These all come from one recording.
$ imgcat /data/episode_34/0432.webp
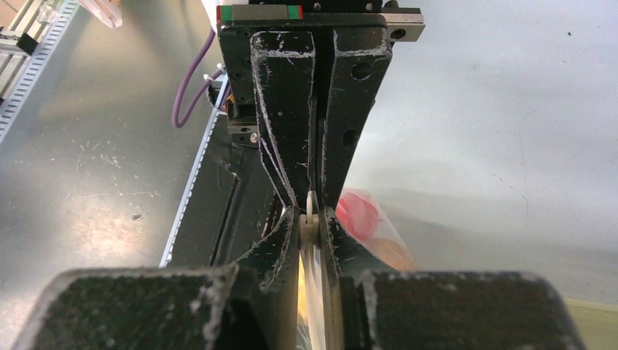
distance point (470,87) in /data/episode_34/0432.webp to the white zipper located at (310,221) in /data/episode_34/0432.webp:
42.3 cm
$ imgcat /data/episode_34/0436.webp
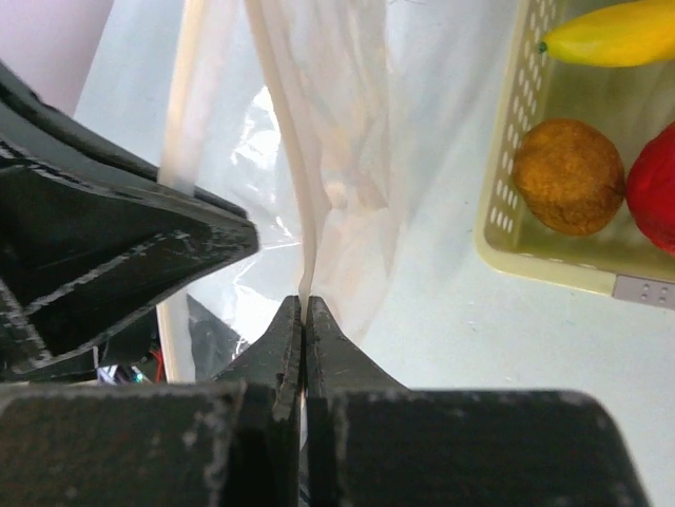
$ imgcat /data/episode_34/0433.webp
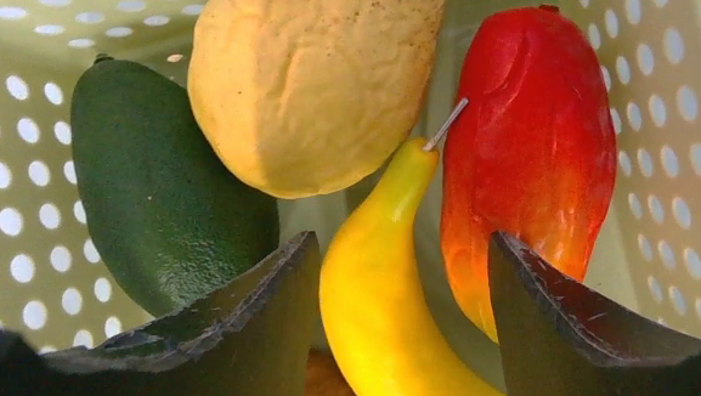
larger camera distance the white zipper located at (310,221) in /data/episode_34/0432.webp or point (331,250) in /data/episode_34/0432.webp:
the white zipper located at (310,221) in /data/episode_34/0432.webp
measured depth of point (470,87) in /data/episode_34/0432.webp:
46.1 cm
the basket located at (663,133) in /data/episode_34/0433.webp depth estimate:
14.4 cm
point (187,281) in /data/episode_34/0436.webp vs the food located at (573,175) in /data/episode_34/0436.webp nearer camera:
point (187,281) in /data/episode_34/0436.webp
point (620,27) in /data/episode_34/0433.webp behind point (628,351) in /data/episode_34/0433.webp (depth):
8.9 cm
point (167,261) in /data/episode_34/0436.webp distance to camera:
14.8 cm
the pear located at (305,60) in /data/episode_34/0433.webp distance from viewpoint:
14.1 cm
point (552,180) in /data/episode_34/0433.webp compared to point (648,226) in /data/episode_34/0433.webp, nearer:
point (552,180) in /data/episode_34/0433.webp
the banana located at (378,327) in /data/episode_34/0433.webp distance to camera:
15.6 cm
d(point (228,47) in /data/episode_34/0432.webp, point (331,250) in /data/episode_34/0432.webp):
8.2 cm
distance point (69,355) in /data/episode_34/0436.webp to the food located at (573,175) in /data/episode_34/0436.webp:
23.8 cm
